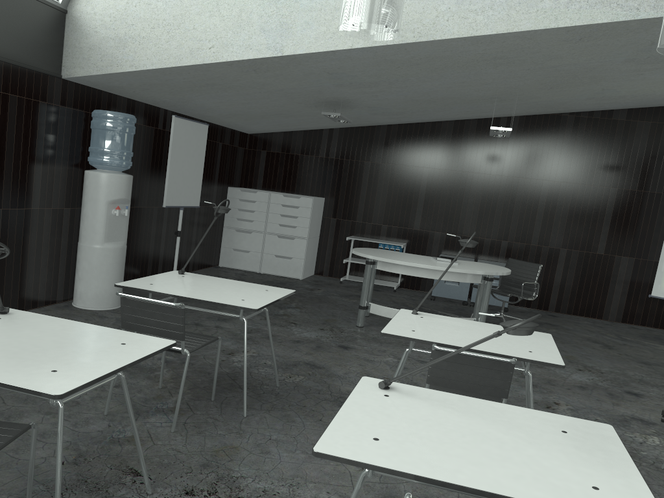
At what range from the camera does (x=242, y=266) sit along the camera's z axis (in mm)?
8301

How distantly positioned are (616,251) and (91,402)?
675 cm

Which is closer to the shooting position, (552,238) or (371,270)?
(371,270)

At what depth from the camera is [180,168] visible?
621 cm

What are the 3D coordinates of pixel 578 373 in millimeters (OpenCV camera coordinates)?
(2146, 1086, 5003)

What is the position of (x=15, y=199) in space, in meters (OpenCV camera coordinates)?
(-2.52, -0.40, 4.58)

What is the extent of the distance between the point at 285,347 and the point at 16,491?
2.57 metres

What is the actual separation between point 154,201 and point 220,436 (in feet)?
13.4

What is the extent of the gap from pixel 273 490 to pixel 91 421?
111 cm

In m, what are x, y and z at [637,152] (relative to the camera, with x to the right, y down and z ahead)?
(3.94, -1.25, 7.43)

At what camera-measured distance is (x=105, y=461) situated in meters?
2.65

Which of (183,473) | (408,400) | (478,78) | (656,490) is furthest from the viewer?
(478,78)

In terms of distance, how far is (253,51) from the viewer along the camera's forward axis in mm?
4440

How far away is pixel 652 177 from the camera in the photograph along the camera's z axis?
24.3ft

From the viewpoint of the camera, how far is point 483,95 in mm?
6244

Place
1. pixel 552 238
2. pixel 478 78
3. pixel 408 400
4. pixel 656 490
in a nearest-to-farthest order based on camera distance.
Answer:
pixel 408 400 < pixel 656 490 < pixel 478 78 < pixel 552 238

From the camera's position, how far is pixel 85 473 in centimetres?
254

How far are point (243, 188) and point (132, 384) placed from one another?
521 cm

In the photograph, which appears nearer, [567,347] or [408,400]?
[408,400]

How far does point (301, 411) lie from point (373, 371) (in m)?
1.04

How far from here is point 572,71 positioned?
5.22m

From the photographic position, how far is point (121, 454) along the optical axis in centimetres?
273

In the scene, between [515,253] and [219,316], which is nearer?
[219,316]
